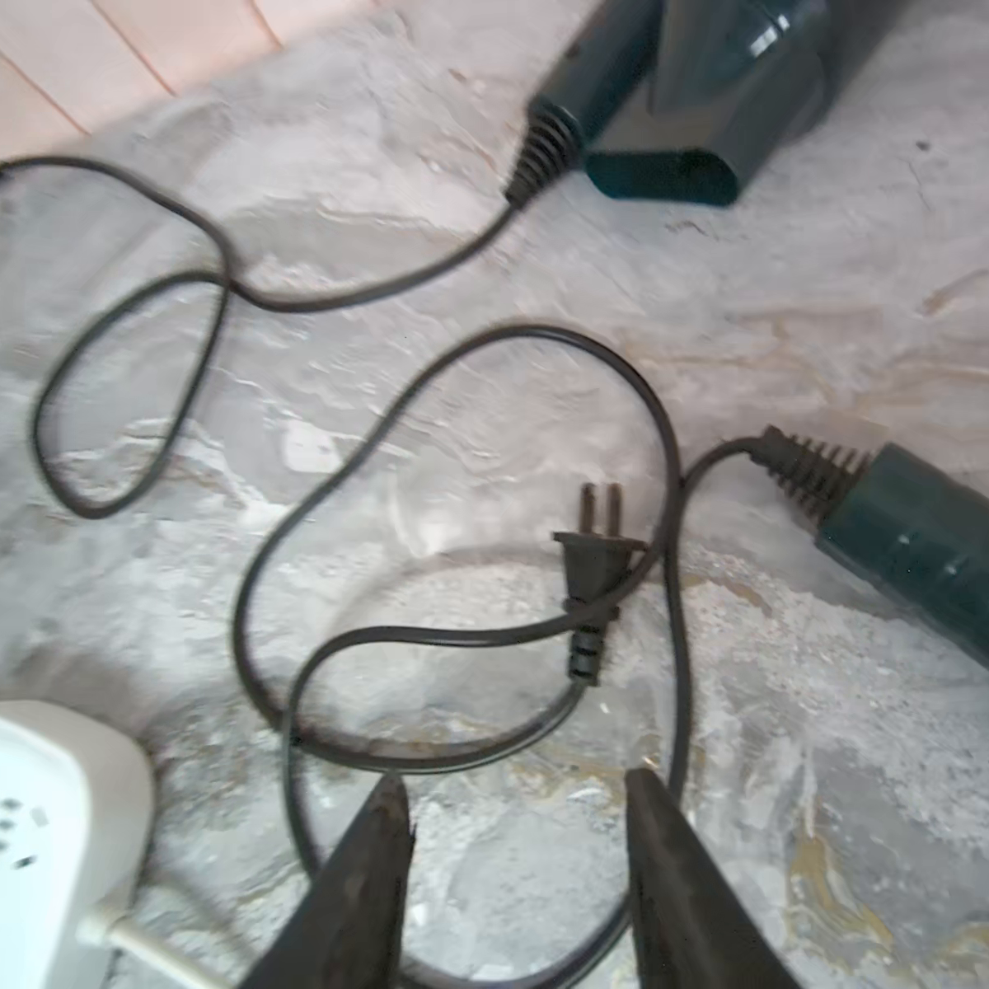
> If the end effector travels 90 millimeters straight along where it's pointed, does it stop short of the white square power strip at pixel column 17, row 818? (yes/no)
No.
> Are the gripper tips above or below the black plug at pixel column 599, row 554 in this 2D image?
The gripper tips appear below the black plug at pixel column 599, row 554 in the 2D image.
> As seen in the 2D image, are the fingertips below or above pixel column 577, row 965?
In the 2D image, the fingertips are above pixel column 577, row 965.
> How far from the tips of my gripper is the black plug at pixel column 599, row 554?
The straight-line distance between the gripper tips and the black plug at pixel column 599, row 554 is 89 millimeters.
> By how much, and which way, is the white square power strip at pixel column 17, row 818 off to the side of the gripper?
The arm's lateral step to align the jaws with the white square power strip at pixel column 17, row 818 is 176 millimeters left.
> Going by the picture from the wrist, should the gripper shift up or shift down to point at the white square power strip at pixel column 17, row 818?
In the gripper's camera frame, the direction toward the white square power strip at pixel column 17, row 818 is down.
